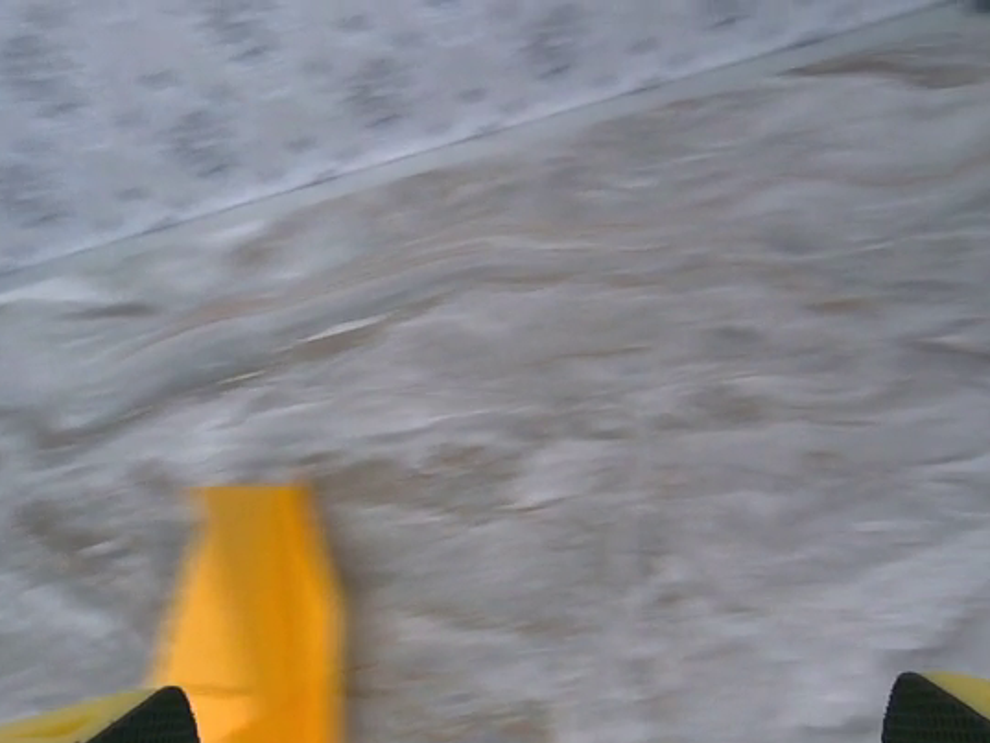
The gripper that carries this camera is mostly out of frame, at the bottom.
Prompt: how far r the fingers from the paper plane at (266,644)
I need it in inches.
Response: 9.9

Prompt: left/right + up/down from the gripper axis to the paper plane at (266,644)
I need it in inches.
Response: 4.5 left and 5.5 down

